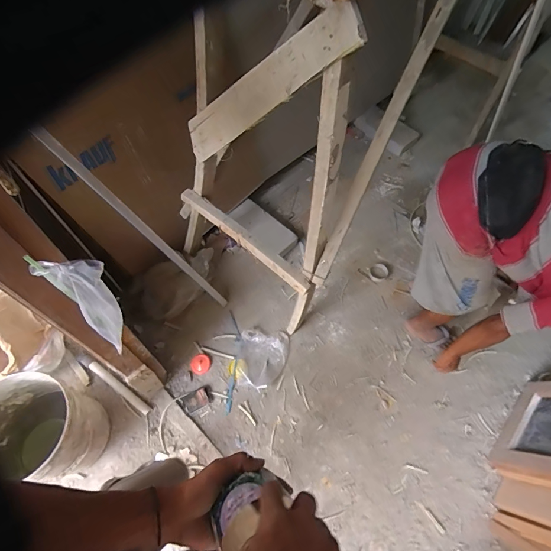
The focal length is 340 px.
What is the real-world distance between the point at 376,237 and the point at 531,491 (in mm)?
1189

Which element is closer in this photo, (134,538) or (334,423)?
(134,538)

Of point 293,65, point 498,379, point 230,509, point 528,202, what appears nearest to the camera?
point 230,509

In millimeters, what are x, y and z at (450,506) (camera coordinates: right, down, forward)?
(637, 842, 1238)

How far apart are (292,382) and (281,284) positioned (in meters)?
0.476

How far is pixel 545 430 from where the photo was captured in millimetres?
1240

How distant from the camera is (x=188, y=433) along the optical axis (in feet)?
4.340

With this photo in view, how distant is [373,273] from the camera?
5.561 ft

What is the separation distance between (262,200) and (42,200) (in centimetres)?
107.0

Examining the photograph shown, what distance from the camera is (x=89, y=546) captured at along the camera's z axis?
37.9cm

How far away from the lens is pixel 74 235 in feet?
4.022

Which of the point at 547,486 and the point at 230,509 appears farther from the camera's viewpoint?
the point at 547,486

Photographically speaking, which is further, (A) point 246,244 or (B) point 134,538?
(A) point 246,244

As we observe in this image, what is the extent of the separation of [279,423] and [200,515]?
961mm

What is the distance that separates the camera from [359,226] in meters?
1.828

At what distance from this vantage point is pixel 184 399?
1.345 meters

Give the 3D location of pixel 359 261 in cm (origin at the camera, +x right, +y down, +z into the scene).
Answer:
(42.4, -7.3, 172.2)

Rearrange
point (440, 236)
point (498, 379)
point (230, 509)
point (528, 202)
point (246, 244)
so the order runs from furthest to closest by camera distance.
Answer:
point (498, 379), point (246, 244), point (440, 236), point (528, 202), point (230, 509)

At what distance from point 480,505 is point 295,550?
138.2cm

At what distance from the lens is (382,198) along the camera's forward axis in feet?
6.533

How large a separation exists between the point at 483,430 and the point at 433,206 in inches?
37.86

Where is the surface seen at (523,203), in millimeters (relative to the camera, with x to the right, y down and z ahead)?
(607, -176, 830)

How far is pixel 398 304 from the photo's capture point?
1613 mm
